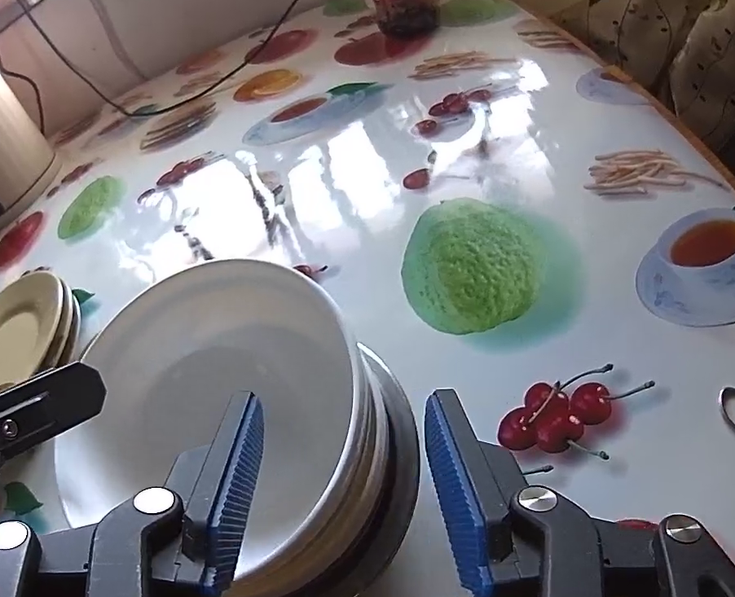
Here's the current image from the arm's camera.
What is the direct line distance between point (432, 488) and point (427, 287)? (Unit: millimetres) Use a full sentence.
The direct distance between point (432, 488) and point (427, 287) works out to 103 millimetres.

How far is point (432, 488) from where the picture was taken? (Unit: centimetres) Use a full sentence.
The distance between the lens and point (432, 488) is 18.7 centimetres.

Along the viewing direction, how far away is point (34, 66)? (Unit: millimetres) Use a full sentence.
Point (34, 66) is at a depth of 584 millimetres.

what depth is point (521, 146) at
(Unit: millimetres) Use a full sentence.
Point (521, 146) has a depth from the camera of 295 millimetres.

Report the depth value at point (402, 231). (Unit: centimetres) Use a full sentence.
The range from the camera to point (402, 231) is 28.1 centimetres.

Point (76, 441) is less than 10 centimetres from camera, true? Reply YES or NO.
NO

